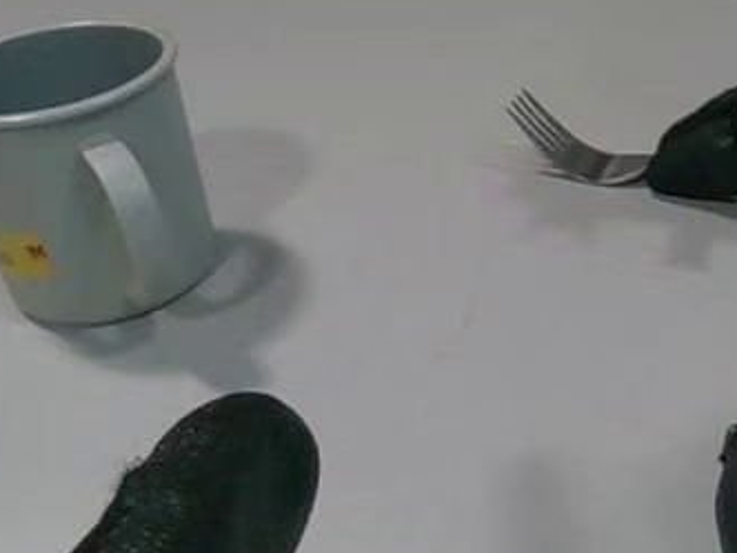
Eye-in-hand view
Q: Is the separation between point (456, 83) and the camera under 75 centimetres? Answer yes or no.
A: yes
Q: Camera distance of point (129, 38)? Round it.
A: about 33 centimetres
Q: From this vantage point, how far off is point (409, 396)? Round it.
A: about 27 centimetres
